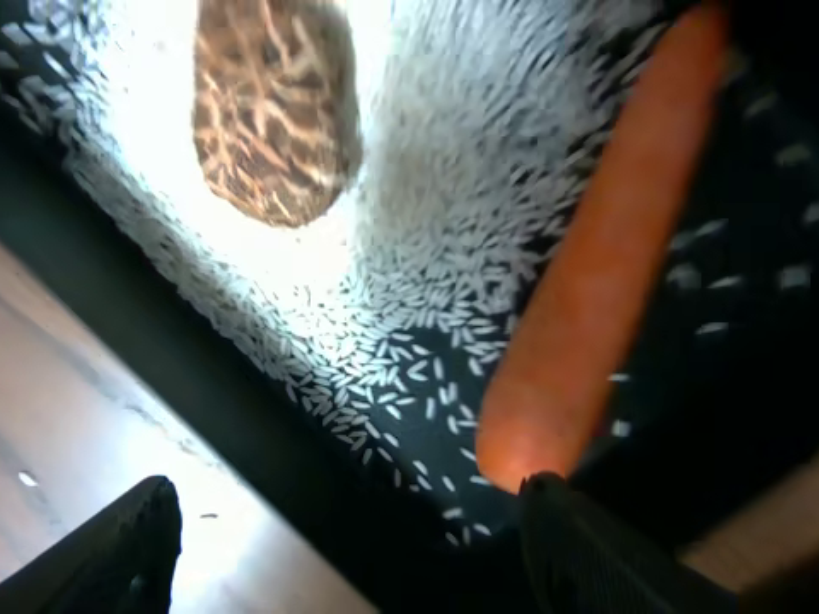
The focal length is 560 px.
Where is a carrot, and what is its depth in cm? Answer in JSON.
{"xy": [545, 399], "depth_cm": 14.9}
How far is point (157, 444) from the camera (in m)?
0.190
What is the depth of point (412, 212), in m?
0.165
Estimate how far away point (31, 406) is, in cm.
18.9
